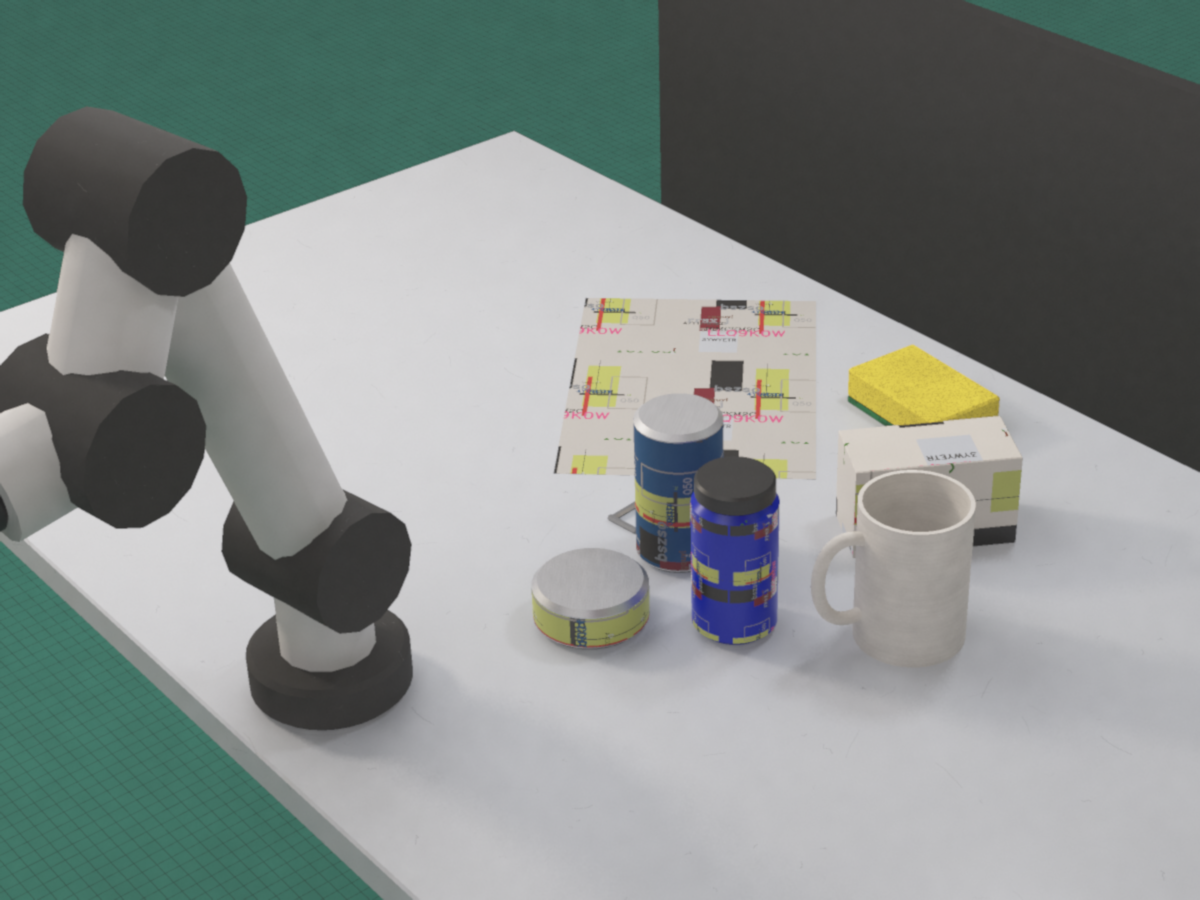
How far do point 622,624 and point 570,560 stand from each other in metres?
0.07

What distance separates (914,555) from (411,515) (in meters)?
0.43

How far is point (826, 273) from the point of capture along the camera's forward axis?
7.765 ft

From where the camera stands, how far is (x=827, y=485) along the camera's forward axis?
5.763 ft

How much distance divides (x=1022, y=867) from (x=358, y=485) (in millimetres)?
645

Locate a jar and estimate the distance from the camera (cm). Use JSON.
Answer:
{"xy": [734, 550], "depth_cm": 153.3}

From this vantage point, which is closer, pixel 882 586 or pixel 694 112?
pixel 882 586

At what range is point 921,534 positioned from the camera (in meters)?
1.50

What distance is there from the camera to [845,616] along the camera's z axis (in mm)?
1559

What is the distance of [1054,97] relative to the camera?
6.634 ft

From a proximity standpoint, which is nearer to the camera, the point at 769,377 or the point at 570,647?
the point at 570,647

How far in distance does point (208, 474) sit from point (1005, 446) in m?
0.64

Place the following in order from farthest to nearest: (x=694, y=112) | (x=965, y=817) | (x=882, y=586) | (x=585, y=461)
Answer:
(x=694, y=112) > (x=585, y=461) > (x=882, y=586) > (x=965, y=817)

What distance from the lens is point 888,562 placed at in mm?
1517

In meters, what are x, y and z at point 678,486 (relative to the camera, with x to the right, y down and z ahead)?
(0.057, 0.027, 1.615)

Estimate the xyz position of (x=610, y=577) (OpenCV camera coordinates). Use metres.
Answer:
(0.008, 0.092, 1.598)

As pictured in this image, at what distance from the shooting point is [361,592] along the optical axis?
1477 millimetres

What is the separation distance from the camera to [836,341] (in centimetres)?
195.1
